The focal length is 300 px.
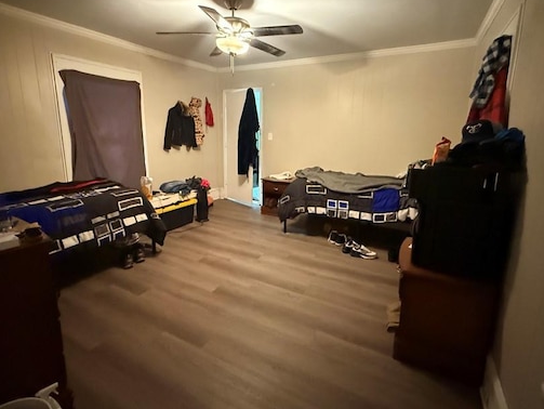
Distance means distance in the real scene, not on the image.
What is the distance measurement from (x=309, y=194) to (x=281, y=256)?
90cm

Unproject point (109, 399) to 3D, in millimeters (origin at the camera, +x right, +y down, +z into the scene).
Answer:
(-834, 994, 1582)

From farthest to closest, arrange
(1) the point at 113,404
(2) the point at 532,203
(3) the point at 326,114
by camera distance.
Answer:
(3) the point at 326,114 > (1) the point at 113,404 > (2) the point at 532,203

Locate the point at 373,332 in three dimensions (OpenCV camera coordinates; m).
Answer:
(0.69, 0.87, 2.10)

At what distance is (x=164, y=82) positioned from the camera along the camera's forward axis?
170 inches

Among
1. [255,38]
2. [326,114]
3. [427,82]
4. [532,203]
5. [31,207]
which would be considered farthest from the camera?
[326,114]

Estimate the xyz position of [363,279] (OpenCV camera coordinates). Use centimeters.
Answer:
(84, 68, 279)

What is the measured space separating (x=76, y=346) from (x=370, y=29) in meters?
3.83

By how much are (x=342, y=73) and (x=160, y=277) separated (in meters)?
3.67

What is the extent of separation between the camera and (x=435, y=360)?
5.79 feet

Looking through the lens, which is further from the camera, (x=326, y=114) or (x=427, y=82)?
(x=326, y=114)

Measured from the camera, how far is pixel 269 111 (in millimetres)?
5017

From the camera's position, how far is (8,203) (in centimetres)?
249

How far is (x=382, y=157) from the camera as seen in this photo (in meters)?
4.28

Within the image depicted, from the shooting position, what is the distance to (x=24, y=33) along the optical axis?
9.13 feet

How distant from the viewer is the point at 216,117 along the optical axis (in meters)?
5.39

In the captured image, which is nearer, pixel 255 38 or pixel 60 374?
pixel 60 374

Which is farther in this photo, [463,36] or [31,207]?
[463,36]

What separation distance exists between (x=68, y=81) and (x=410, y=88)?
164 inches

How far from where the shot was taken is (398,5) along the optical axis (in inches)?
99.5

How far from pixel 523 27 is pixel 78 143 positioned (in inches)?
160

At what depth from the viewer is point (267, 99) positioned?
496 centimetres

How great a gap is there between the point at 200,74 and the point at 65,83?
225cm
